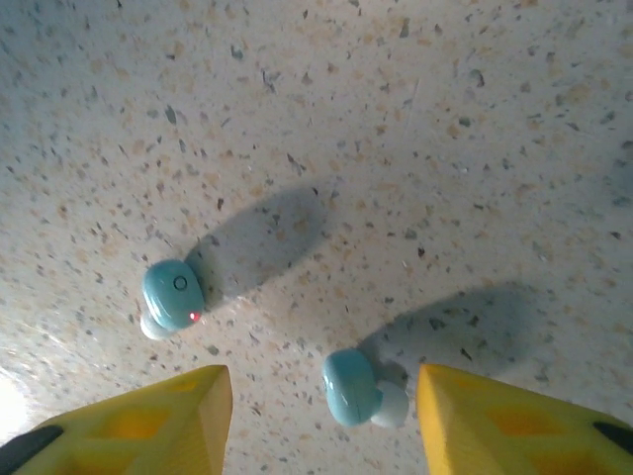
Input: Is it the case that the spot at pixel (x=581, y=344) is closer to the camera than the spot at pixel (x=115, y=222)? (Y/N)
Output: Y
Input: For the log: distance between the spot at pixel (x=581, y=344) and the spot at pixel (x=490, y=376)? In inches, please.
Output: approximately 1.0 inches
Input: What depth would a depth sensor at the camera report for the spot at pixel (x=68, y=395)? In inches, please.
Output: approximately 5.7 inches
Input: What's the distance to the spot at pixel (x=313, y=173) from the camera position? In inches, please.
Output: approximately 4.2 inches
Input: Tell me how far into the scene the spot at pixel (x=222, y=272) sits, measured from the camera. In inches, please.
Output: approximately 4.7 inches
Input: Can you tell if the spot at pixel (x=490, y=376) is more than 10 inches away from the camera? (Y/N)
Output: N
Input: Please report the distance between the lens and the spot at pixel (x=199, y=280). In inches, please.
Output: approximately 4.8 inches
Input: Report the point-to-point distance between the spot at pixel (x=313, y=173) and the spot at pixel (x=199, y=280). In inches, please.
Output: approximately 2.0 inches
